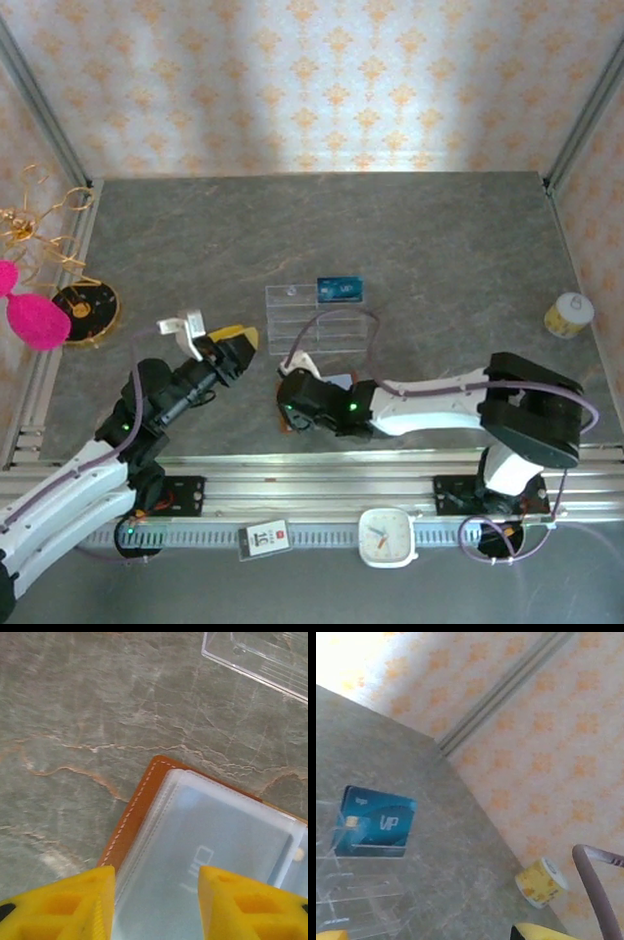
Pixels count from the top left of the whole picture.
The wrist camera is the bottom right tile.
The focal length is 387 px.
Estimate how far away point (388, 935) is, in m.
0.378
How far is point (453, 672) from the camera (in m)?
0.824
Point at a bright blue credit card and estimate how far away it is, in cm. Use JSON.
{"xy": [376, 823], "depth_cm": 32.1}
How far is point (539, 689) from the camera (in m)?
0.881
